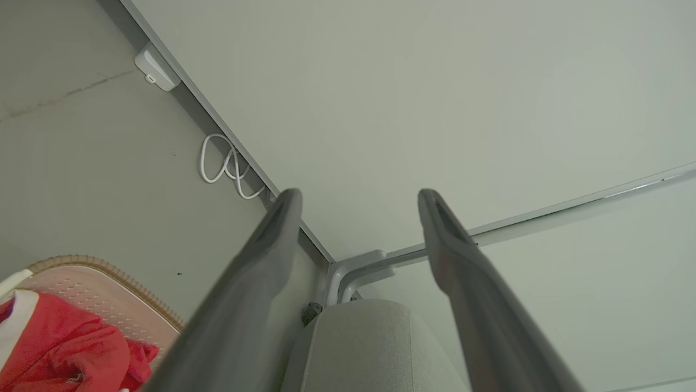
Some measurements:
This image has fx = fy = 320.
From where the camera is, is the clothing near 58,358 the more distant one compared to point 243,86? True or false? false
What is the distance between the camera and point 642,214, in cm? 73.8cm
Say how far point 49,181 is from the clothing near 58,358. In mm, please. 273mm
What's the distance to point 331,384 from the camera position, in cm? 60.3cm
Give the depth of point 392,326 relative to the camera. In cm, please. 66.1cm
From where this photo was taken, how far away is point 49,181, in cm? 47.3cm
